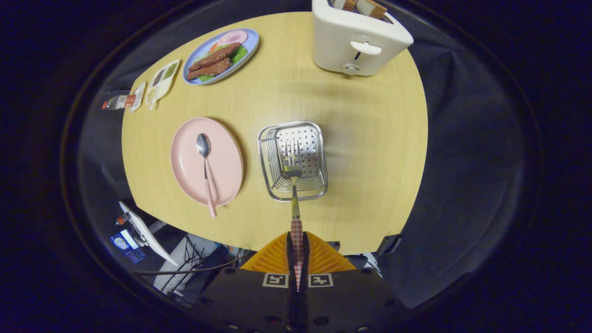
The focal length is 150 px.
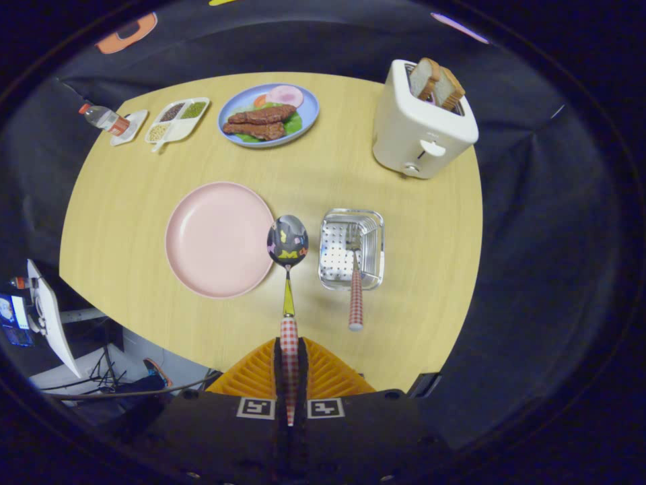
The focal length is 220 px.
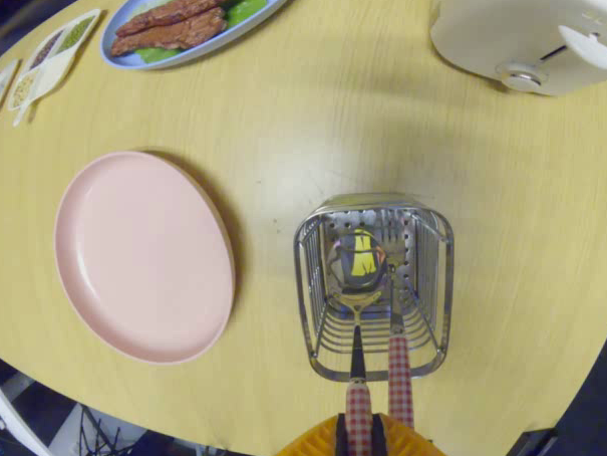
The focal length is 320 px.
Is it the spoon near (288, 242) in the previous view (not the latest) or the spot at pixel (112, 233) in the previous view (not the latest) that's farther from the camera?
That's the spot at pixel (112, 233) in the previous view (not the latest).
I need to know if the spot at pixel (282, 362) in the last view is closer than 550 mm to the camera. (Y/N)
Y
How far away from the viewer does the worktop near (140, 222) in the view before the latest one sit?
Close to 324 mm.
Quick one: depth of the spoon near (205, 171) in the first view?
The depth is 268 mm.
